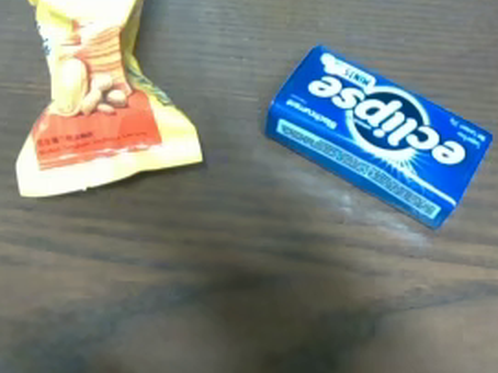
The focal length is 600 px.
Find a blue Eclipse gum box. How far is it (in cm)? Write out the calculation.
Location: (357, 124)
Opposite edges: (285, 85), (468, 184)
Span in the image = √((468 - 285)² + (184 - 85)²) = 208 px
Actual span ≈ 7.5 cm
Distance from the camera = focal length · actual span / span in the image = 600 · 7.5 / 208 = 21.6 cm
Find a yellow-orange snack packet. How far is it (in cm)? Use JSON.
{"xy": [111, 133], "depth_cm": 21.0}
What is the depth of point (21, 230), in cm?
21.9
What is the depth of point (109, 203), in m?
0.23
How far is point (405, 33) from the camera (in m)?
0.26
